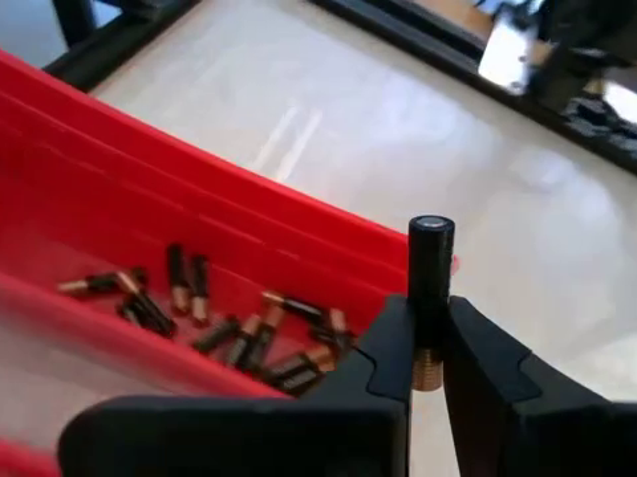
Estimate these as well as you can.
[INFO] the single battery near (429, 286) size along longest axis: 4.1 centimetres.
